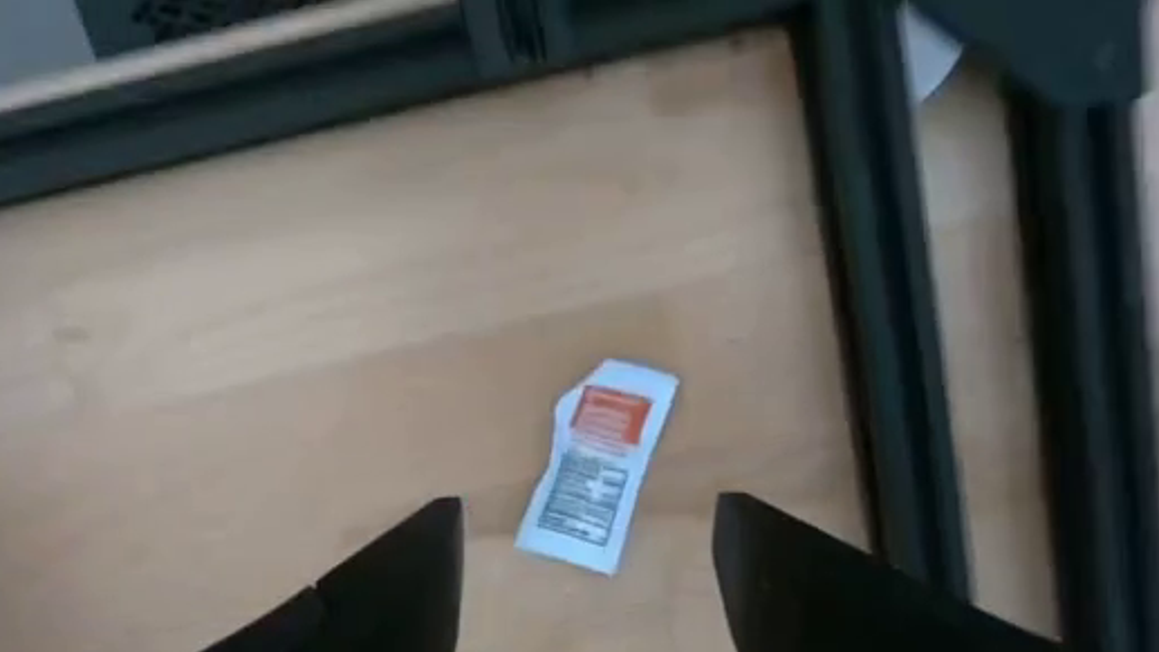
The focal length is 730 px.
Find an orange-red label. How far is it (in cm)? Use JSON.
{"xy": [610, 415], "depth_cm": 21.0}
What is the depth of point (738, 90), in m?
0.193
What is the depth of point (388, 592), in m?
0.071
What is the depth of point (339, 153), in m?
0.200
